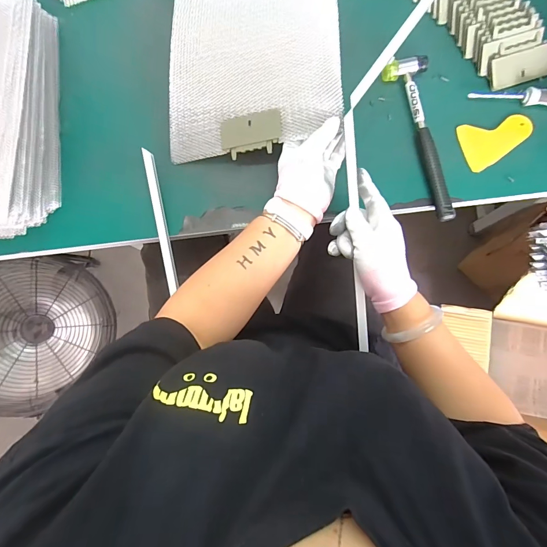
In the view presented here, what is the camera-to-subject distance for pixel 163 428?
225 mm

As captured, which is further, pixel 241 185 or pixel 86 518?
pixel 241 185

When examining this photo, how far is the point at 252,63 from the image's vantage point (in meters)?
0.475

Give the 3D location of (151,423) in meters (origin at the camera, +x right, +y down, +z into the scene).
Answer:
(-0.083, 0.102, 0.225)

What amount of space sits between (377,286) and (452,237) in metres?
0.974

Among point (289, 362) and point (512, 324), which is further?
point (512, 324)

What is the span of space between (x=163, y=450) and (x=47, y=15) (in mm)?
662

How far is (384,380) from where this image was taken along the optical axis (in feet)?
1.042

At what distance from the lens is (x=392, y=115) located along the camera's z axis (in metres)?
0.493

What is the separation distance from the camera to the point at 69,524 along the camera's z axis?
0.165m

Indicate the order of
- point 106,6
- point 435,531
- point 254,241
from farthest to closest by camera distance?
point 106,6 → point 254,241 → point 435,531

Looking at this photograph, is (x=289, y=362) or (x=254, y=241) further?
(x=254, y=241)

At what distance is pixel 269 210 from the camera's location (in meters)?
0.407

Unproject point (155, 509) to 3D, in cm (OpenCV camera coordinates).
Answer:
(-6.6, 13.0, 18.4)

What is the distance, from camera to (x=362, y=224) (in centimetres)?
41.5

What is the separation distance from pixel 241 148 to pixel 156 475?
39.8 cm

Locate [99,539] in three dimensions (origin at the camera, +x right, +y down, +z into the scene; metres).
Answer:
(-0.087, 0.134, 0.166)

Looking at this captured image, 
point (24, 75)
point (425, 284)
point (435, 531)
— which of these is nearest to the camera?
point (435, 531)

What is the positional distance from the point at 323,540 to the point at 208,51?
1.919 ft

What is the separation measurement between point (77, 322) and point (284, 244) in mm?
854

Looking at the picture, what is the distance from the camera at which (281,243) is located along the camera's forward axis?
405mm

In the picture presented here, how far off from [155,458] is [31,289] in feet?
3.066

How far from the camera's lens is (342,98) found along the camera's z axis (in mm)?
428
